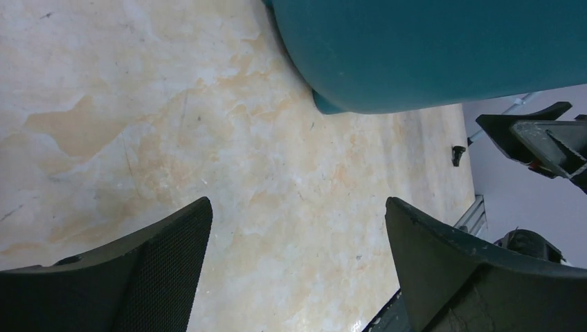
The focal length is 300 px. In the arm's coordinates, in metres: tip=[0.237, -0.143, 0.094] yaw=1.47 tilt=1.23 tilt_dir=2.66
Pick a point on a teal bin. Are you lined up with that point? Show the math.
Teal bin: at (390, 55)
Spot straight below the gripper: (211, 210)
Gap right in the picture ~ 0.073 m
Gap up in the picture ~ 0.106 m
Picture right, in the arm's axes = (cos(yaw), sin(yaw)) = (cos(1.47), sin(1.47)) = (0.101, 0.995)
Picture up, in the arm's axes = (-sin(yaw), cos(yaw)) = (-0.995, 0.101)
Move = gap right * picture right + gap up * picture up = 0.073 * (0.101, 0.995) + 0.106 * (-0.995, 0.101) = (-0.098, 0.083) m
Goal = tip + move = (0.237, -0.143) + (-0.098, 0.083) = (0.139, -0.060) m
Distance to move = sqrt((-0.098)**2 + 0.083**2) = 0.128 m
Lined up (within 0.02 m)? 0.128 >= 0.02, so no
